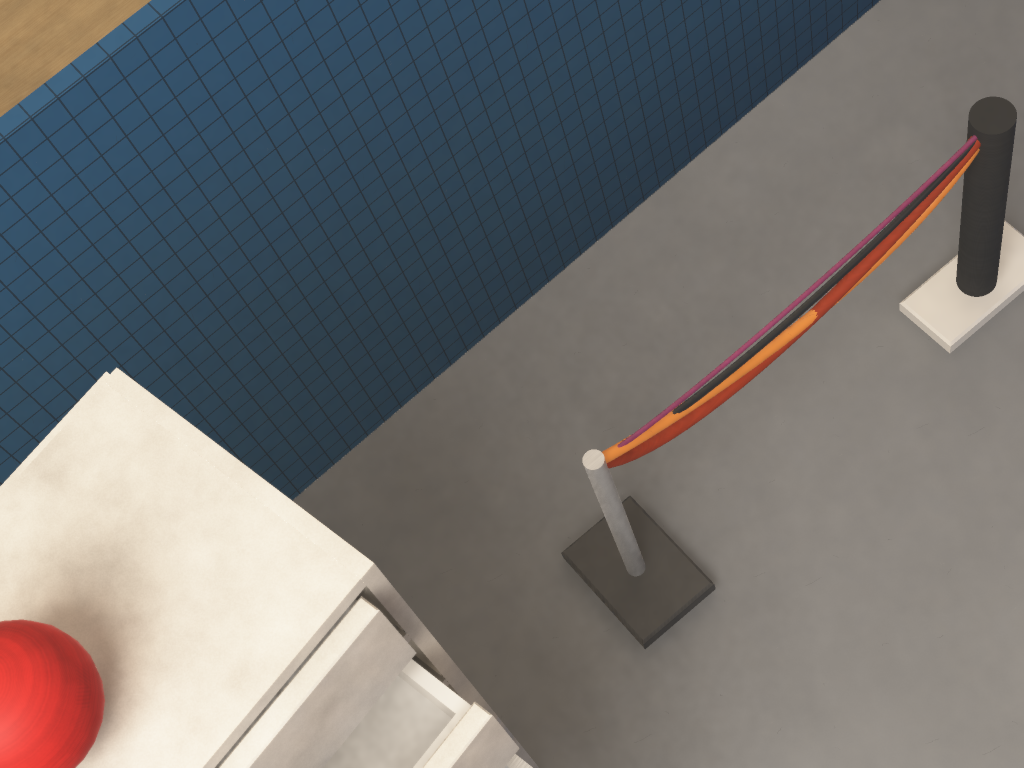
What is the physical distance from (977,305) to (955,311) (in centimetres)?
1.7

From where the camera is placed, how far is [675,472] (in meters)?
1.187

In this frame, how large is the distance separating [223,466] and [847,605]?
1.697ft

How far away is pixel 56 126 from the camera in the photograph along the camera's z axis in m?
1.163

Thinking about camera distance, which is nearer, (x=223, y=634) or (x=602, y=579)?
(x=223, y=634)

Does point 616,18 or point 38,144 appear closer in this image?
point 38,144

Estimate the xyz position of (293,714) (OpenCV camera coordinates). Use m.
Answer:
(-0.101, 0.152, 0.729)

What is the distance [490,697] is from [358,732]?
274mm

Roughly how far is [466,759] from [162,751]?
0.518 ft

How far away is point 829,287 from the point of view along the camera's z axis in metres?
1.024

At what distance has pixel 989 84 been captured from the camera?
4.211ft

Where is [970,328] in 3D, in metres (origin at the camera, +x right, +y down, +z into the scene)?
(0.340, -0.041, 1.176)

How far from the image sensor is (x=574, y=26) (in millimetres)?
1496

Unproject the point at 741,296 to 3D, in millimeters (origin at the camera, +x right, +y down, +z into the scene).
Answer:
(180, -69, 1243)

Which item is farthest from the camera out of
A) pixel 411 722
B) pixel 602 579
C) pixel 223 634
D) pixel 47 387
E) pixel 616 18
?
pixel 616 18

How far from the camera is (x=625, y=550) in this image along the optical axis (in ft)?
3.594

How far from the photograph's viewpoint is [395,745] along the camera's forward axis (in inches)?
34.14

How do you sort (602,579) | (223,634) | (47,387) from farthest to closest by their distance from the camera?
(47,387) → (602,579) → (223,634)

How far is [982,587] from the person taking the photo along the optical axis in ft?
3.612

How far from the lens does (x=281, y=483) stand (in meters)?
1.677

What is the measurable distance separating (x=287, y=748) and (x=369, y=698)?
0.057m

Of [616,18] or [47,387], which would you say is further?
[616,18]

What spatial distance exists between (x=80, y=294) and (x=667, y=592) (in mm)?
538
